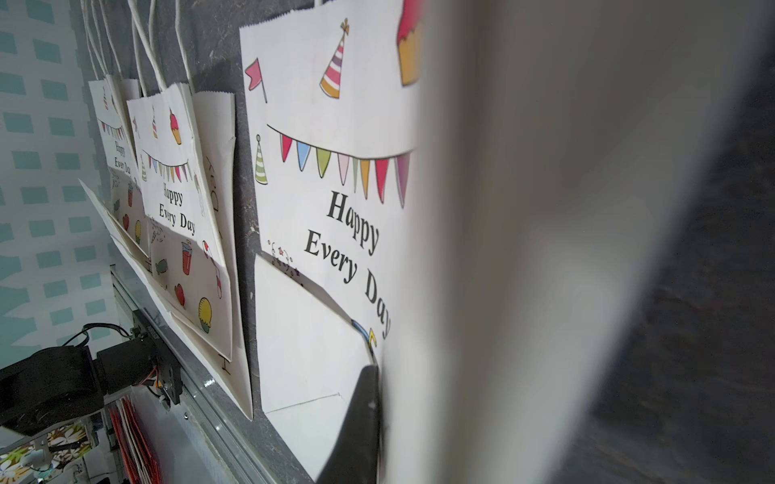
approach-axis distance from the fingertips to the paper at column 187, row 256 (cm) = 16.1
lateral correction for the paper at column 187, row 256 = left
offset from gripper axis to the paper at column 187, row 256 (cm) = left: 19.0, then down: 4.7
